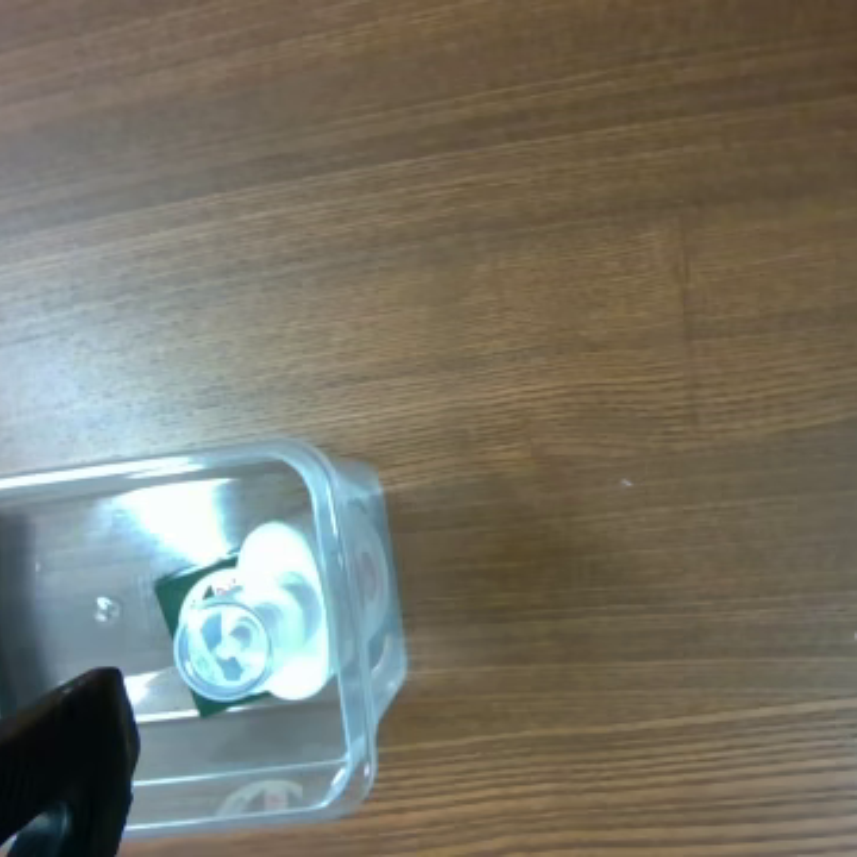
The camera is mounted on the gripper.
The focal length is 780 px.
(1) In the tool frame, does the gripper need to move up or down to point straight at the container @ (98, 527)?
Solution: Down
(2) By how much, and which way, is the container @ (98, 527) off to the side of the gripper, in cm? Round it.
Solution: 21 centimetres left
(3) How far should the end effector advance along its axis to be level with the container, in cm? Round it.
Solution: Approximately 25 centimetres
